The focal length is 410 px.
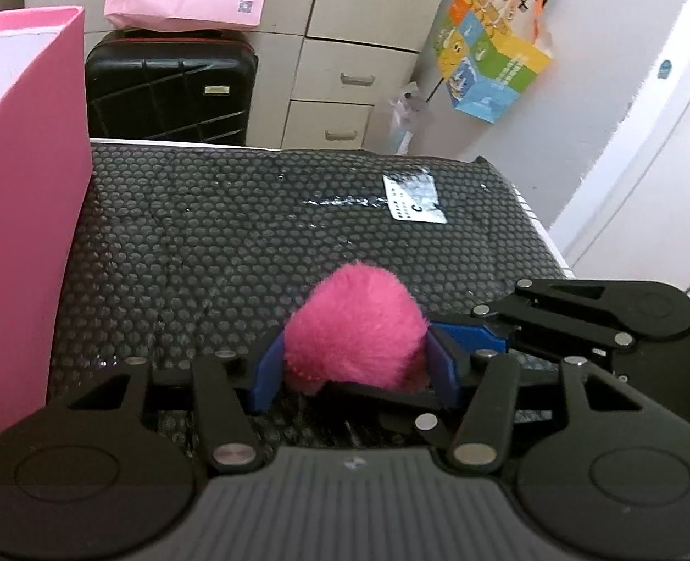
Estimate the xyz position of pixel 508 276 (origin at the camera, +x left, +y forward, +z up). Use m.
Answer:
(-0.109, 0.260, 0.002)

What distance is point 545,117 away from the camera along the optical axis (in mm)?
646

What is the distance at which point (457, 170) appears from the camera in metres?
0.312

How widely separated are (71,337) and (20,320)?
0.042 m

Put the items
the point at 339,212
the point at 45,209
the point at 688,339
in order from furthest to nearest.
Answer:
the point at 339,212, the point at 45,209, the point at 688,339

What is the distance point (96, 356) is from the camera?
6.25 inches

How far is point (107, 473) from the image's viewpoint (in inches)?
2.01

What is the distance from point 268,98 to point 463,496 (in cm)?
108.1

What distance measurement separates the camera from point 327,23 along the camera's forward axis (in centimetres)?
86.0

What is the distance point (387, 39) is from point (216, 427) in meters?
1.101

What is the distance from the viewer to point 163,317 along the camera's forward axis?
0.598 ft

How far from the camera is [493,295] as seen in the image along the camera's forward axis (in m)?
0.246

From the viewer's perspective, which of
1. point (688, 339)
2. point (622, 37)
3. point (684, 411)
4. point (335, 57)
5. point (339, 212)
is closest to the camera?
point (684, 411)

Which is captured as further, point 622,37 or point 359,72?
point 359,72

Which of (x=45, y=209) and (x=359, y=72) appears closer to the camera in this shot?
(x=45, y=209)

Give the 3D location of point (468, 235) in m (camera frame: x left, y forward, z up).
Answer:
(-0.086, 0.275, 0.030)

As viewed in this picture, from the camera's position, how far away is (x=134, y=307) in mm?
181

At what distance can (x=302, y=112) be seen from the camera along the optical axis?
1059 mm

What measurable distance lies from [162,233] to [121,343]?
72 mm

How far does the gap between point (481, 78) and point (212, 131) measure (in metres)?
0.530

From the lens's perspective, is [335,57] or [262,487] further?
[335,57]

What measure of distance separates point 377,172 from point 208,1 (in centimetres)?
60.6

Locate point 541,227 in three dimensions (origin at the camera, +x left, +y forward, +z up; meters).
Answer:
(-0.180, 0.344, 0.045)
